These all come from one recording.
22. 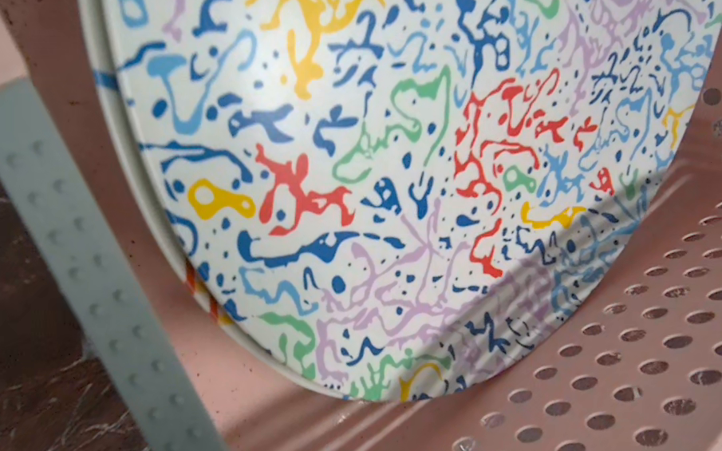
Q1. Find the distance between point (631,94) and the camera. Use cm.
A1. Point (631,94) lies at roughly 22.7 cm from the camera.

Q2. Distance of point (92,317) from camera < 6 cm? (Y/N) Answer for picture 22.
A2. N

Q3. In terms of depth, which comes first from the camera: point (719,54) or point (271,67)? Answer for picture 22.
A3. Of point (719,54) and point (271,67), the one in front from the camera's view is point (271,67).

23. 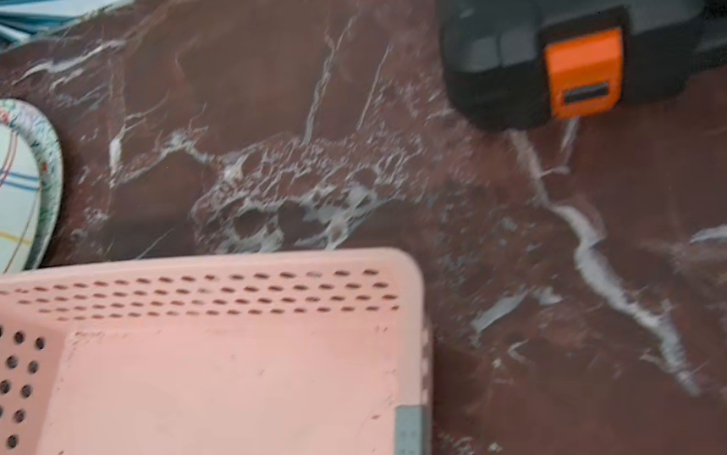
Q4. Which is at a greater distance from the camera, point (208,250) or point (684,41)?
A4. Given point (208,250) and point (684,41), the farther one from the lens is point (208,250).

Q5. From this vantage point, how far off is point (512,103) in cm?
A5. Looking through the camera, point (512,103) is about 31.9 cm away.

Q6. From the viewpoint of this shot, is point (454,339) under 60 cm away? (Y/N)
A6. Y

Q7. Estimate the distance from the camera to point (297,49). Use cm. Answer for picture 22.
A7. The image puts point (297,49) at a depth of 13.4 cm.

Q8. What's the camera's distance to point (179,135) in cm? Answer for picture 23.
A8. Point (179,135) sits 46.0 cm from the camera.

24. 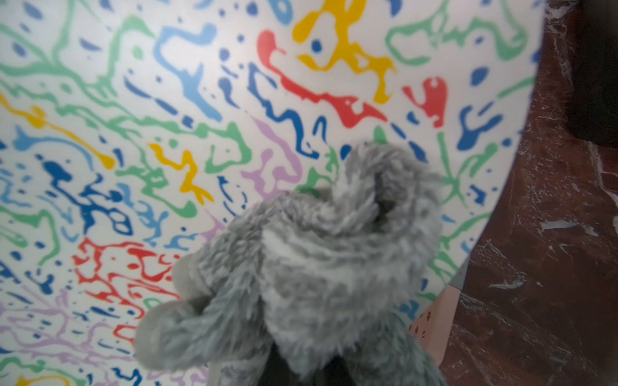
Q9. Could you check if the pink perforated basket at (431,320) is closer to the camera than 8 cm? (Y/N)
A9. N

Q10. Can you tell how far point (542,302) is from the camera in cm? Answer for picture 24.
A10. Point (542,302) has a depth from the camera of 22.2 cm.

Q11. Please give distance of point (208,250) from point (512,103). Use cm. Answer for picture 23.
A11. The Euclidean distance from point (208,250) to point (512,103) measures 22.6 cm.

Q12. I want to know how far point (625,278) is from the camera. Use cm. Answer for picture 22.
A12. The range from the camera to point (625,278) is 24.6 cm.

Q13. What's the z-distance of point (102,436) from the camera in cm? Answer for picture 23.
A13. The z-distance from the camera to point (102,436) is 37.1 cm.

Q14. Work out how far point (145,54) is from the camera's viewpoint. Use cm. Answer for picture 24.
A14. The image puts point (145,54) at a depth of 6.1 cm.

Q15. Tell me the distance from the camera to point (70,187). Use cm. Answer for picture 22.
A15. Seen from the camera, point (70,187) lies at a depth of 8.2 cm.

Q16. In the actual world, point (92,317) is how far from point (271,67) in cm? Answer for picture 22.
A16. A string stretched from point (92,317) to point (271,67) would measure 7.3 cm.

